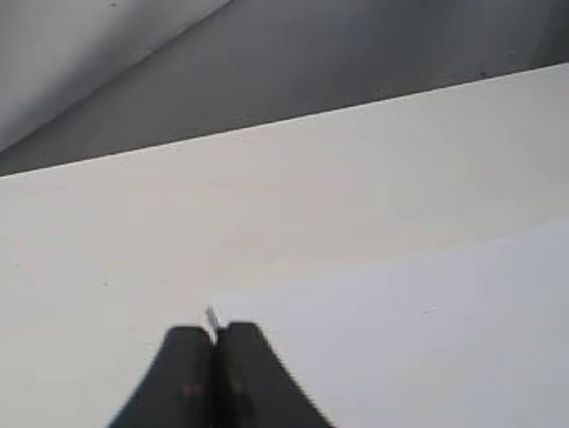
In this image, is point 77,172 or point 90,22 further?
point 90,22

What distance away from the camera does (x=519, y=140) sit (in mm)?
681

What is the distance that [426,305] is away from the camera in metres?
0.481

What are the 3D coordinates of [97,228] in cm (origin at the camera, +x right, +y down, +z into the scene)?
(-13.6, 1.1, 58.7)

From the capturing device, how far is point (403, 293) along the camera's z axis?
492 mm

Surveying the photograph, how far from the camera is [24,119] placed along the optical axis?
2.950ft

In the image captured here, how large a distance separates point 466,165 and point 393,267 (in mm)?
163

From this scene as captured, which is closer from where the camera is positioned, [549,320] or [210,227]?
[549,320]

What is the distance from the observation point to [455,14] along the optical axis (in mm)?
1089

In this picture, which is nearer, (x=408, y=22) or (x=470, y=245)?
(x=470, y=245)

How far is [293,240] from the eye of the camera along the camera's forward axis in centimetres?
55.9

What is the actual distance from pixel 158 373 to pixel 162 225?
19.35 inches

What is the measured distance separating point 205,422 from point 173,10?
87.5 centimetres

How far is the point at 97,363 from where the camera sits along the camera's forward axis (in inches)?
17.73

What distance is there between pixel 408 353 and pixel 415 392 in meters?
0.030

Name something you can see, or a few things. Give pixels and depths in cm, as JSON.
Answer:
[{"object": "paper", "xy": [509, 387], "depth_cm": 41.9}]

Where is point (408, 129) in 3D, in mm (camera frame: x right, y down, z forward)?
(106, -73, 719)

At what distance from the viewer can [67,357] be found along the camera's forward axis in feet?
1.500
